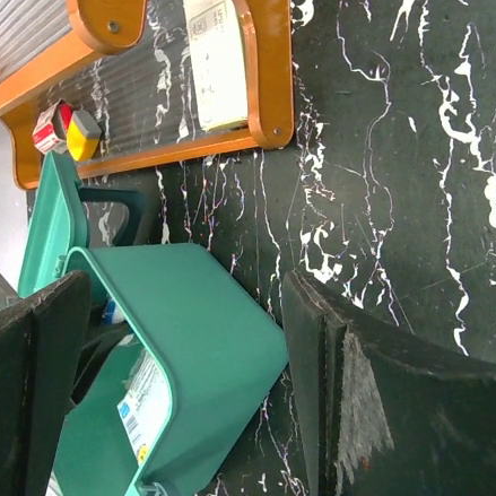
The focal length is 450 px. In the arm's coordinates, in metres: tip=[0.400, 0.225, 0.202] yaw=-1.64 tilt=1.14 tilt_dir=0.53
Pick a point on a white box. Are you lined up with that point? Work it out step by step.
White box: at (212, 24)
Spot straight below the gripper: (423, 251)
Error right in the image ≈ -0.134 m
Error up in the image ≈ 0.164 m
Image right, in the arm's axes = (cos(yaw), sin(yaw)) = (cos(-1.64), sin(-1.64)) = (-0.069, -0.998)
Image up, in the arm's axes = (-sin(yaw), cos(yaw)) = (0.998, -0.069)
Move = error right · image right + error up · image up = -0.134 · (-0.069, -0.998) + 0.164 · (0.998, -0.069) = (0.173, 0.122) m
New position = tip + move = (0.400, 0.225) + (0.173, 0.122) = (0.573, 0.347) m
Distance to move = √(0.173² + 0.122²) = 0.212 m
Lined up (within 0.02 m)? 0.212 ≥ 0.02, so no
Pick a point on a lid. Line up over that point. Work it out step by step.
Lid: at (59, 225)
Spot straight below the gripper: (423, 251)
Error right in the image ≈ -0.378 m
Error up in the image ≈ 0.009 m
Image right, in the arm's axes = (cos(yaw), sin(yaw)) = (cos(-1.64), sin(-1.64)) = (-0.069, -0.998)
Image up, in the arm's axes = (-sin(yaw), cos(yaw)) = (0.998, -0.069)
Move = error right · image right + error up · image up = -0.378 · (-0.069, -0.998) + 0.009 · (0.998, -0.069) = (0.035, 0.377) m
New position = tip + move = (0.400, 0.225) + (0.035, 0.377) = (0.435, 0.602) m
Distance to move = √(0.035² + 0.377²) = 0.379 m
Lined up already (within 0.02 m)? 0.379 ≥ 0.02, so no
